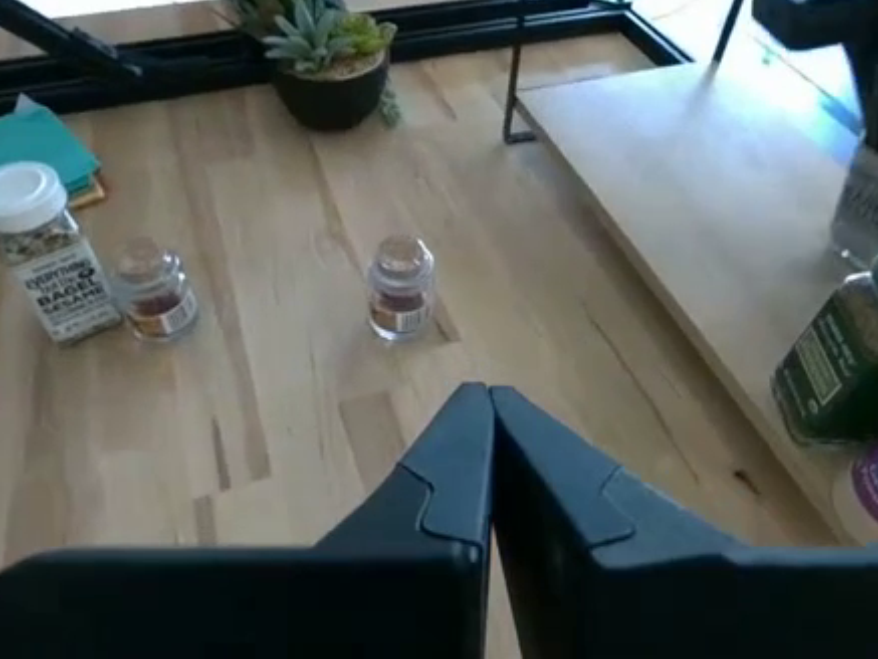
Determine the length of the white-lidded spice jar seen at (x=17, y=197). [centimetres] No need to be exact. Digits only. 11
